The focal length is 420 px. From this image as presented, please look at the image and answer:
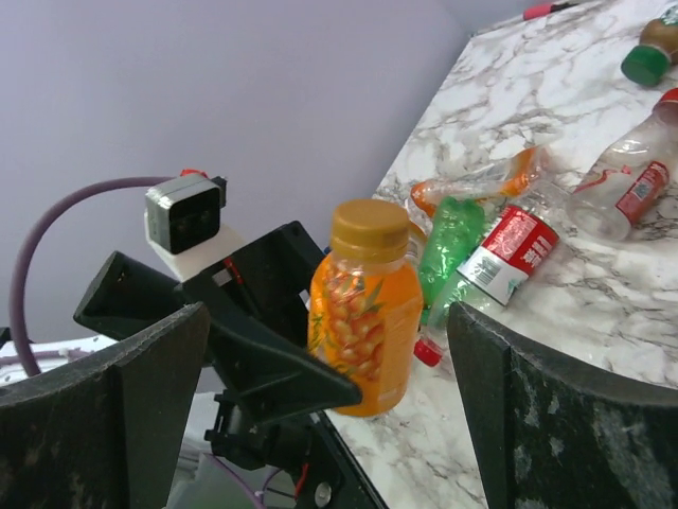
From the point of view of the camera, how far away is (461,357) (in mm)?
130

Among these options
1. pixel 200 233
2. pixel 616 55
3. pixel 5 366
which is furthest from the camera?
pixel 616 55

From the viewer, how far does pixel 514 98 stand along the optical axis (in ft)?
2.01

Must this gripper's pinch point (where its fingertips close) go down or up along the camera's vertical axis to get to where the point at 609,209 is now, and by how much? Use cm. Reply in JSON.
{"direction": "up", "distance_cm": 6.1}

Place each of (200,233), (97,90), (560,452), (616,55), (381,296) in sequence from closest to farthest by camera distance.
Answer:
(560,452) < (381,296) < (200,233) < (616,55) < (97,90)

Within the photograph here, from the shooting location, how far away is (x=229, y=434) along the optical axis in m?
0.49

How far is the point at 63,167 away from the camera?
0.62 m

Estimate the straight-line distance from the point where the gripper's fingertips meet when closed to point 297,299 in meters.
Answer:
0.15

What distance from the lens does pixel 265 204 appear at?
76.7 centimetres

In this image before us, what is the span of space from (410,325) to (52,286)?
666 millimetres

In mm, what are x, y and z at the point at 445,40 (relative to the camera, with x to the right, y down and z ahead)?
(210, -442, 840)

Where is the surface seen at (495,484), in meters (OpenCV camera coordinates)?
(0.038, 0.057, 0.103)

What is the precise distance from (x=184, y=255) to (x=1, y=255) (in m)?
0.54

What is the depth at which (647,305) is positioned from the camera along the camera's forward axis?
345mm

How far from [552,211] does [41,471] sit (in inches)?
19.57

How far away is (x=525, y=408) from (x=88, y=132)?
723mm

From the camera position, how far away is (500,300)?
42.4 centimetres

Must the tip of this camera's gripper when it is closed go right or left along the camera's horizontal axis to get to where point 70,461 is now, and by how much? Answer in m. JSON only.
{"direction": "left", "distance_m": 0.044}

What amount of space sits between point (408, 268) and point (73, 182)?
0.63m

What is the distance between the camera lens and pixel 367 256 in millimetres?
199

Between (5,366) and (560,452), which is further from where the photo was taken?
(5,366)

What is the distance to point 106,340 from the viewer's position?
0.40 m

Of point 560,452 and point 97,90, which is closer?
point 560,452

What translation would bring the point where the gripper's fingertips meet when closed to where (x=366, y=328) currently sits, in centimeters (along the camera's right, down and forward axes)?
(1.7, 1.5, 5.6)

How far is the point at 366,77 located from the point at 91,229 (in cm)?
55.3

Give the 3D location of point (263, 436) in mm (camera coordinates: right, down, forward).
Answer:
(-97, 219, 507)

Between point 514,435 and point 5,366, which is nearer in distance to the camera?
point 514,435
